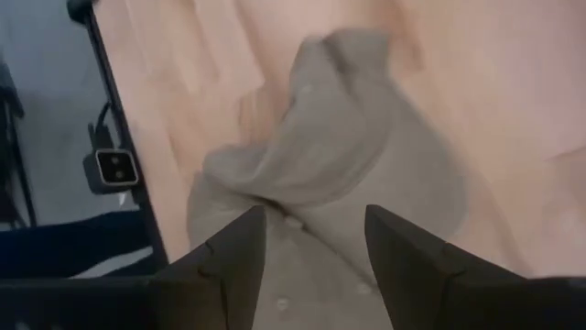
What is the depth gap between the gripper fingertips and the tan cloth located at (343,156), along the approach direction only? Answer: Approx. 110 mm.
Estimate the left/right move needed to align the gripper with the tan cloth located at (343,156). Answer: 27 mm to the right.
